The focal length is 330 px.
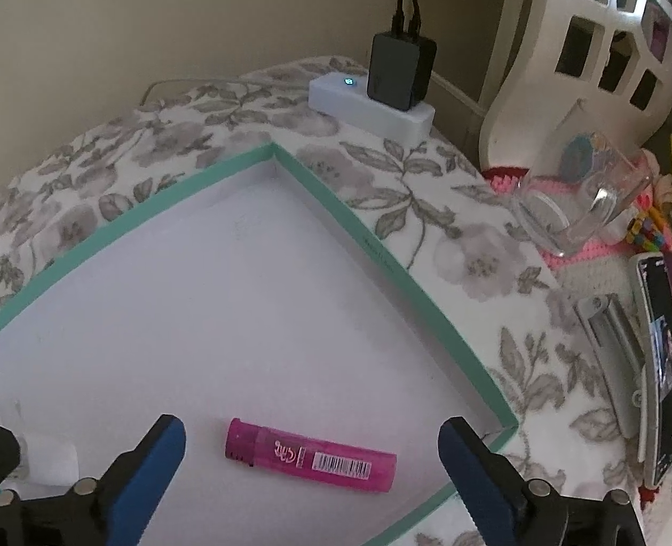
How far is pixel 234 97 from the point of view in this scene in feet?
1.050

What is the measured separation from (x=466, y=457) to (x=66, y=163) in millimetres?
441

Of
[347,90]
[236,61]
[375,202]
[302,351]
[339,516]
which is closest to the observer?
[339,516]

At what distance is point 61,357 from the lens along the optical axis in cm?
15.4

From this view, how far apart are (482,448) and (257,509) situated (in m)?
0.110

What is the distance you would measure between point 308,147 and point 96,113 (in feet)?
1.047

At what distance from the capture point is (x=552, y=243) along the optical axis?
0.228 m

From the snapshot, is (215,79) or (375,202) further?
(215,79)

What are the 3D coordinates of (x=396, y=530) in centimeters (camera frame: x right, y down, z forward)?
(2.9, 10.7, 10.6)

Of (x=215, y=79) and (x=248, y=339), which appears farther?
(x=215, y=79)

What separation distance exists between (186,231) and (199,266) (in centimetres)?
3.4

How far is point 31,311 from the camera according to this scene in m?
0.160

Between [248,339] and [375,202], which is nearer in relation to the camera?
[248,339]

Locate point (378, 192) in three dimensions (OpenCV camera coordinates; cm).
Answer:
(3.2, -6.0, 23.7)

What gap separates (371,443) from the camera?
143 mm

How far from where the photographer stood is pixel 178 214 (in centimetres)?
20.8

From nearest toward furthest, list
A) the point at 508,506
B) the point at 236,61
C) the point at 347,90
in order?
the point at 508,506, the point at 347,90, the point at 236,61

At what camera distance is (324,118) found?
0.958 feet

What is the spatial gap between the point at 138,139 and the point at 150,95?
4.66 inches

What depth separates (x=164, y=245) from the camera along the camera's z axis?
0.660ft

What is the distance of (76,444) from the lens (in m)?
0.127

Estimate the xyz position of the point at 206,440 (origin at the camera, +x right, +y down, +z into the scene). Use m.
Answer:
(-0.064, 0.082, 0.139)
